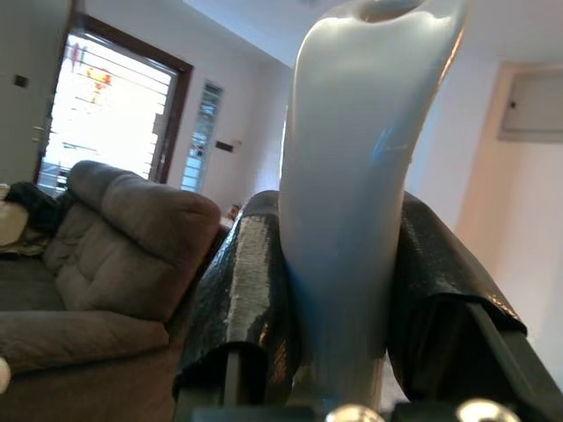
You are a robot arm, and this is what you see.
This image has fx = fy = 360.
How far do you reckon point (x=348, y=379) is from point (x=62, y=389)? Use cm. It comes to 102.0 cm.
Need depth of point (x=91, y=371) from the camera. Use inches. About 34.3 in.
